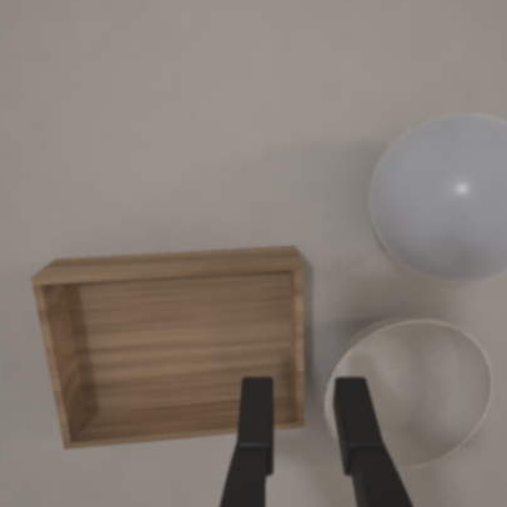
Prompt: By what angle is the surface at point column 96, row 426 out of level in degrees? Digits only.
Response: 90

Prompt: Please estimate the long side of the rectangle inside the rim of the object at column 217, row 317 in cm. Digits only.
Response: 9.0

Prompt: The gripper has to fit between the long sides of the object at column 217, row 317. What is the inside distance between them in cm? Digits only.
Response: 6.7

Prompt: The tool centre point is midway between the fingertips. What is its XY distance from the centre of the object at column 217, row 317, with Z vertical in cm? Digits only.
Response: 4.3

